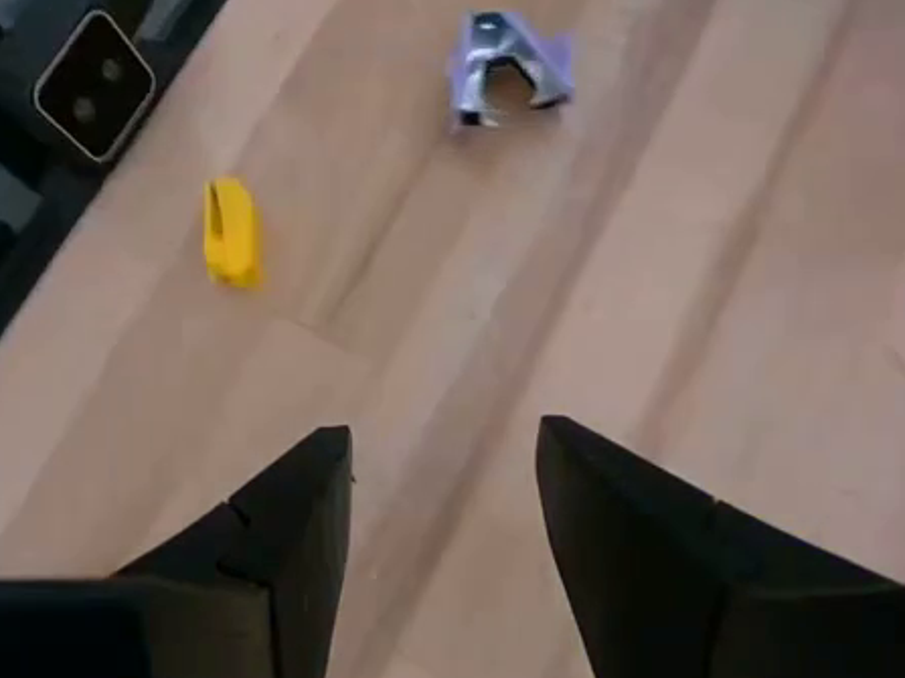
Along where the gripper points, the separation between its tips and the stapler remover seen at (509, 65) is 17.9 cm.
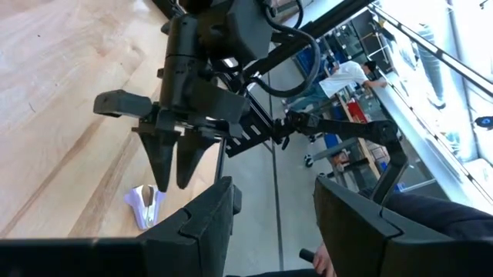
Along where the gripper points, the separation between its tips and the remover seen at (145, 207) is 17.0 cm.
